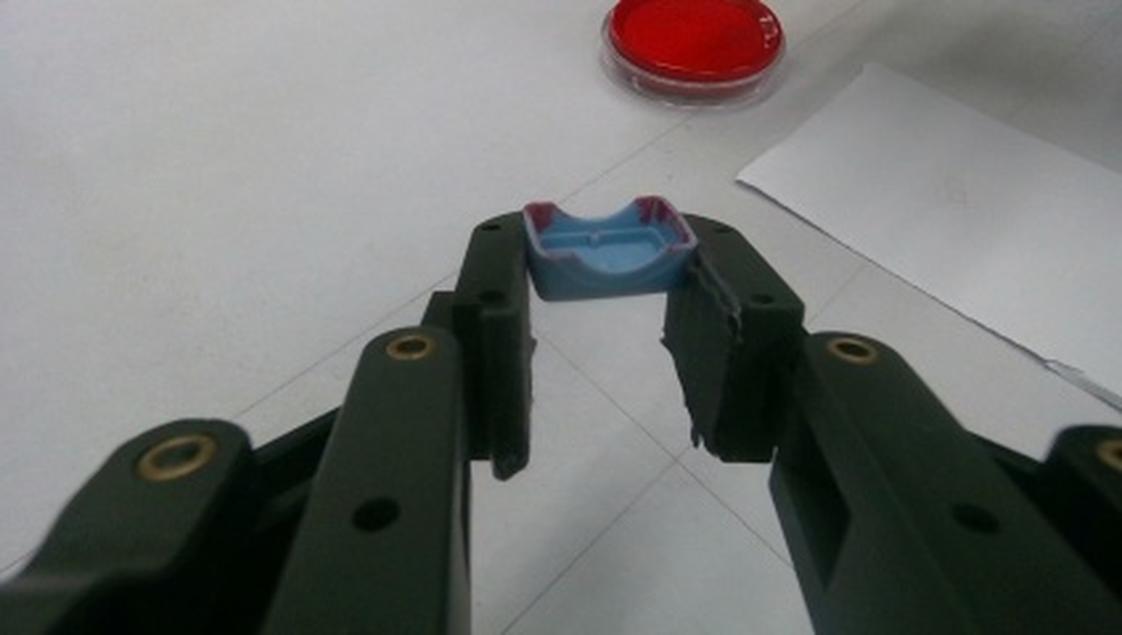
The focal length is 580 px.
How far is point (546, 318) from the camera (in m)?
0.18
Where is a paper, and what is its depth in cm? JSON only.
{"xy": [975, 207], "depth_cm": 21.0}
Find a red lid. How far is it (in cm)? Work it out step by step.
Pixel: (694, 41)
Edges: (612, 41), (781, 41)
Size in pixels = 781 - 612 = 169 px
True size: about 7.4 cm
Distance = focal length * true size / size in pixels = 580 * 7.4 / 169 = 25.4 cm
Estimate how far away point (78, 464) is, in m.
0.15
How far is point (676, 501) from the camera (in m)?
0.15
